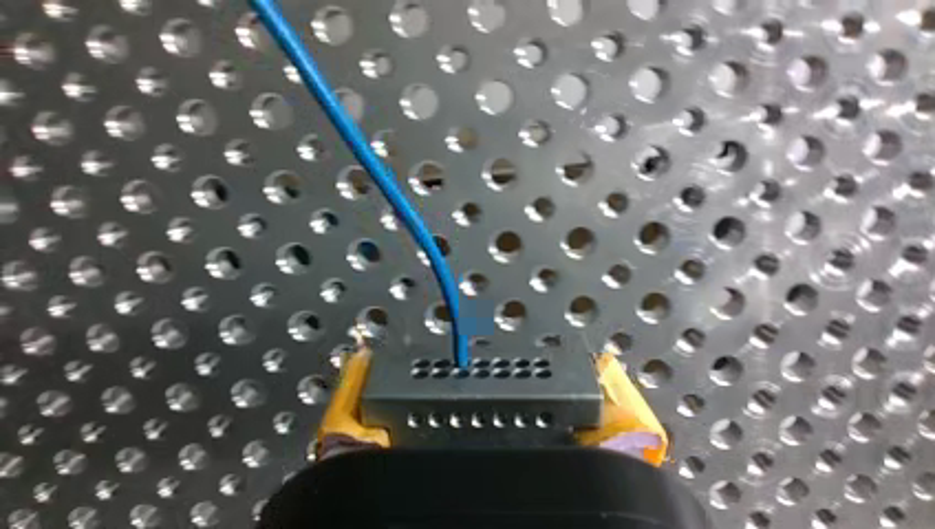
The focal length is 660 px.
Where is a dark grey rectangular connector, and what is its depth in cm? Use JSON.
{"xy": [514, 402], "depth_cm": 11.6}
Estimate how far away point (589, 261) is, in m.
0.186
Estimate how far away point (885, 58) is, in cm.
17.0
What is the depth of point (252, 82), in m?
0.176
